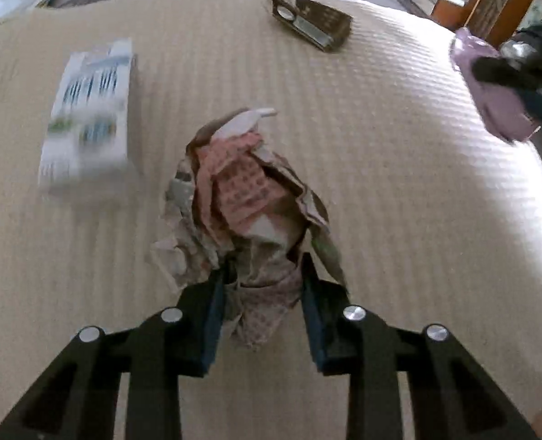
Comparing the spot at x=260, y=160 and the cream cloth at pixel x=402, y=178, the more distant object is the cream cloth at pixel x=402, y=178.
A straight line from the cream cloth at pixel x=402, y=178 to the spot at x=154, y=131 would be 16.6 centimeters long.
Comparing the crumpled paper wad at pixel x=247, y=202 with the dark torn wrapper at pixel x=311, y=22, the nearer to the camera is the crumpled paper wad.
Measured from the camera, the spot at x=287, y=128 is 17.4 centimeters away.
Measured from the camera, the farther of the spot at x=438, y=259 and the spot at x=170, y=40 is the spot at x=170, y=40.
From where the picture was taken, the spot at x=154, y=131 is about 16.3 centimeters away.
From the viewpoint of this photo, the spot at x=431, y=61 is 23.4 centimeters away.
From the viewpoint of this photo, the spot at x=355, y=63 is 21.1 centimeters away.
